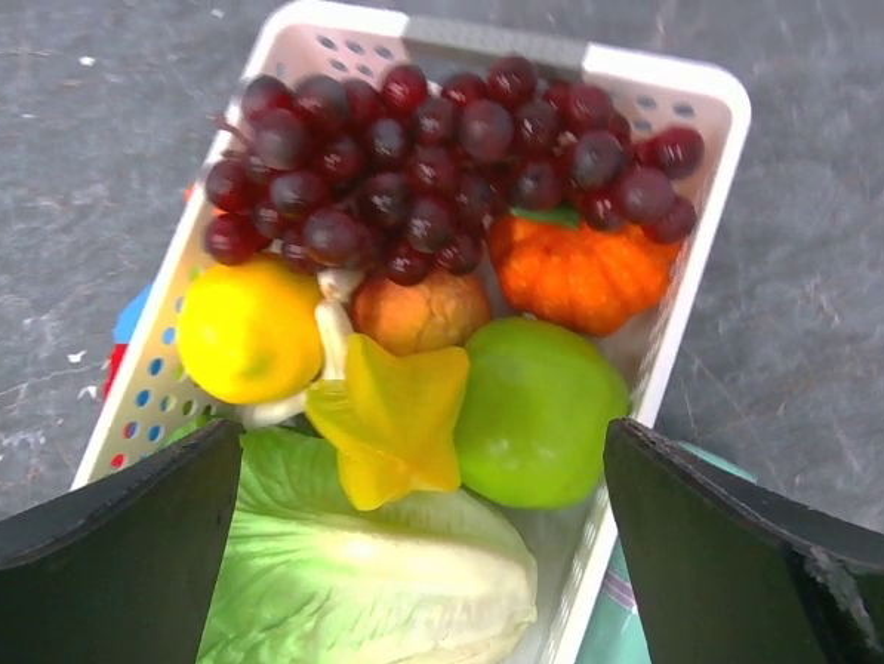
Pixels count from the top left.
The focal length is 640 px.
Question: If the camera were level and pointing due south, would the lemon be toward the east or west?
1) west
2) east
Answer: 2) east

Question: Is the lemon closer to the right or left edge of the photo?
1) right
2) left
Answer: 2) left

